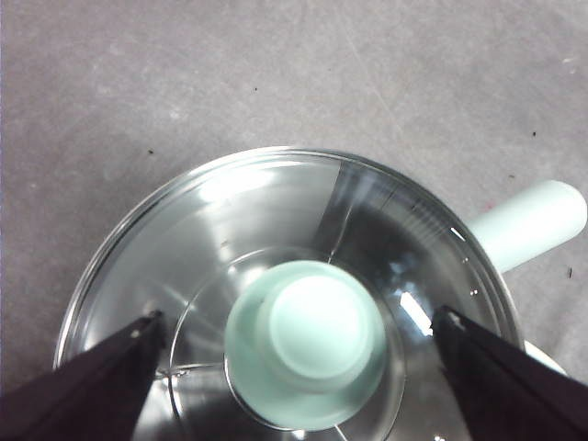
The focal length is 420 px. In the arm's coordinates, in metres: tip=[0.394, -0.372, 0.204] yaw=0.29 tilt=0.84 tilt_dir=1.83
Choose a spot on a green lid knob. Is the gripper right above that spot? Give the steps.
Green lid knob: at (304, 339)
Spot straight below the gripper: (304, 321)
Error right in the image ≈ -0.001 m
Error up in the image ≈ -0.009 m
Image right, in the arm's axes = (cos(yaw), sin(yaw)) = (cos(0.29), sin(0.29)) = (0.958, 0.286)
Image up, in the arm's axes = (-sin(yaw), cos(yaw)) = (-0.286, 0.958)
Move = error right × image right + error up × image up = -0.001 × (0.958, 0.286) + (-0.009) × (-0.286, 0.958) = (0.002, -0.009) m
Goal = tip + move = (0.394, -0.372) + (0.002, -0.009) = (0.396, -0.381) m
Length of the move = √(0.002² + (-0.009)²) = 0.009 m
Lined up (within 0.02 m)? 0.009 < 0.02, so yes
